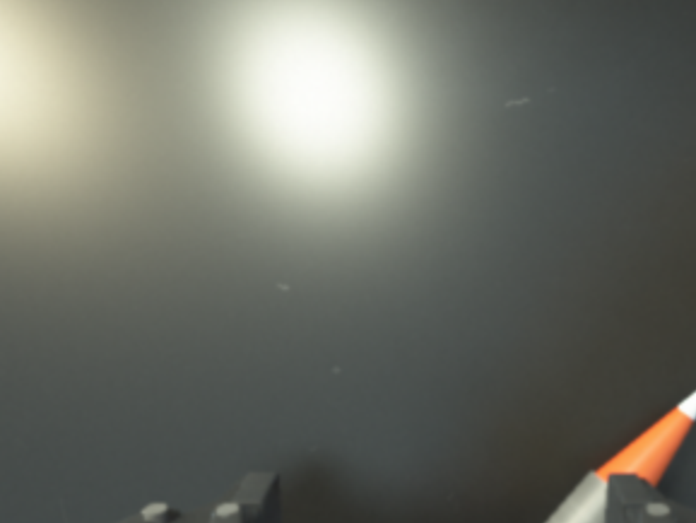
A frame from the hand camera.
Prompt: Is the point at (596, 292) more remote from the camera than the point at (152, 160)? Return a boolean.
Response: false

Prompt: What's the distance from my viewpoint to the point at (164, 263)? No need to be exact. Write numbers in words.
Response: twenty-one centimetres

Prompt: Which is the far one, the point at (429, 398) or the point at (15, 290)?
Response: the point at (15, 290)

